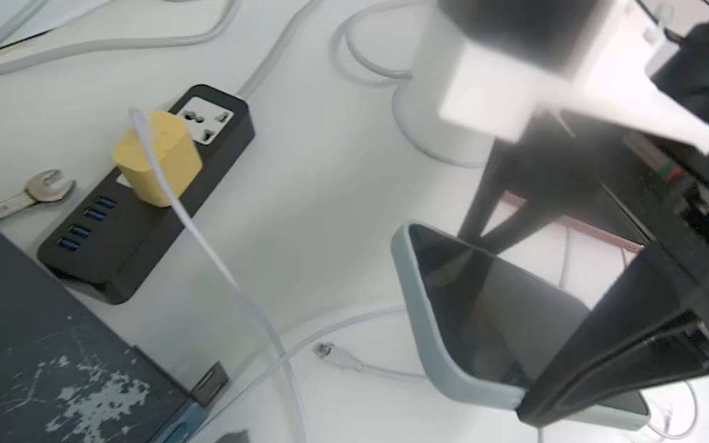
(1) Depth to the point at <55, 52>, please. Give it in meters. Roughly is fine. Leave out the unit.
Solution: 0.46
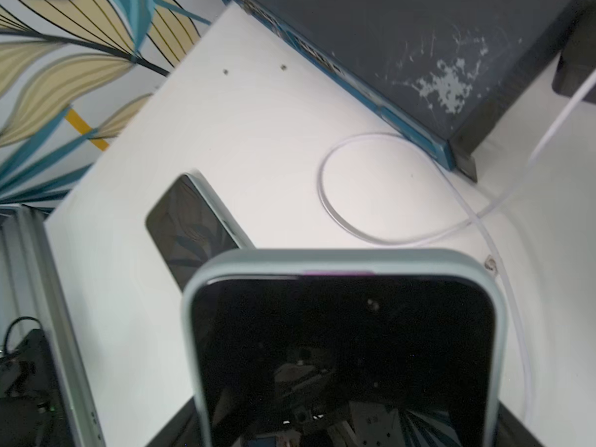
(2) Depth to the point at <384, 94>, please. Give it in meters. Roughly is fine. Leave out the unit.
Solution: 0.25
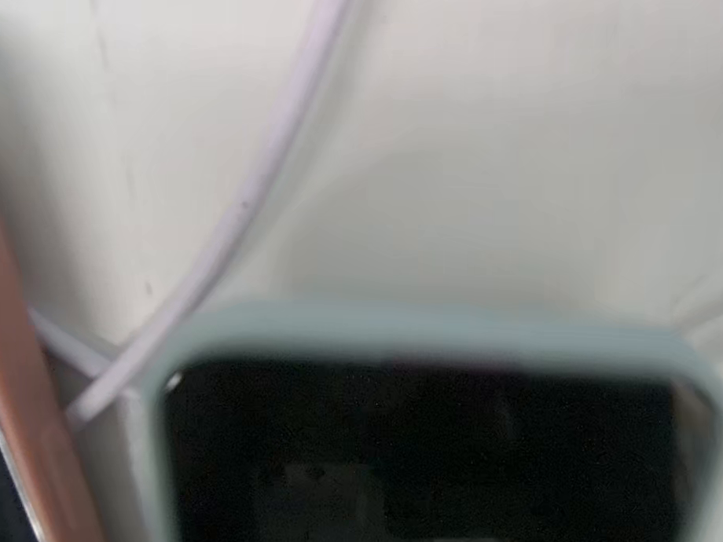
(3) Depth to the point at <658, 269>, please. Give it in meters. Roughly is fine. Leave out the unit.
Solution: 0.08
